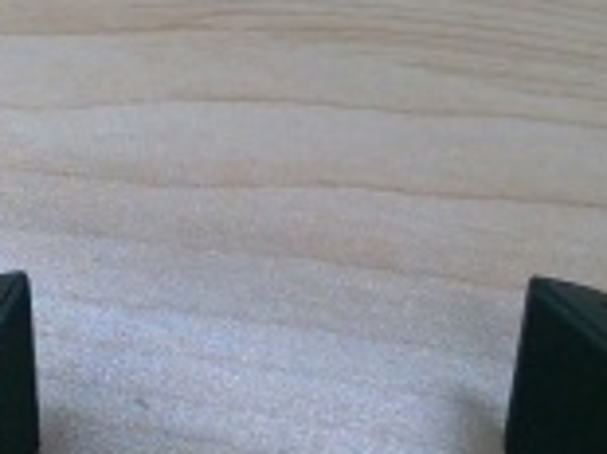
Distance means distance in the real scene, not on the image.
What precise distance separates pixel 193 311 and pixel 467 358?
0.04 meters

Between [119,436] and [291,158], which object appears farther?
[291,158]

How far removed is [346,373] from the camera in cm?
11.2

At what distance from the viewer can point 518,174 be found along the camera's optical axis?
134mm

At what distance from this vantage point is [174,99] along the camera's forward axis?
13.6 cm

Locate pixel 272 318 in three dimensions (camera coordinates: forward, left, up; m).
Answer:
(0.116, 0.005, -0.013)

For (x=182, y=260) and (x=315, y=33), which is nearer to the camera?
(x=182, y=260)

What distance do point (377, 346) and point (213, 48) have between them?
5.9 cm

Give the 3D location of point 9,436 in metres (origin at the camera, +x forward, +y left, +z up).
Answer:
(0.079, 0.029, -0.020)

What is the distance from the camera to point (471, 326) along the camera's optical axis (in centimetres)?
11.8

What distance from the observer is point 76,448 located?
0.10 meters

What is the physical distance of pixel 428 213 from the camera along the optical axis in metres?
0.13

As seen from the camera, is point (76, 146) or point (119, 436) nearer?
point (119, 436)

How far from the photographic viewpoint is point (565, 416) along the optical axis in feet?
0.28

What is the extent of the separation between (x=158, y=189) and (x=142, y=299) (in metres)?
0.02

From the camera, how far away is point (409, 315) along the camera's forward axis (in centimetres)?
11.8

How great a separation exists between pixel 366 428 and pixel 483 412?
1.6cm

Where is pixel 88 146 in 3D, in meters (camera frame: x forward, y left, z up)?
(0.129, 0.033, 0.012)

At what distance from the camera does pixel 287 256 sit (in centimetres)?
12.2

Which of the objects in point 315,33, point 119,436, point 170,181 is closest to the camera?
point 119,436

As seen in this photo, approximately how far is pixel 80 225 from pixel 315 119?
41mm

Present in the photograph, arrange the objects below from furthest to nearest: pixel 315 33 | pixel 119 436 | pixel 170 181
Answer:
pixel 315 33, pixel 170 181, pixel 119 436

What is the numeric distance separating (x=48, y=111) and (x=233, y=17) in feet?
0.12
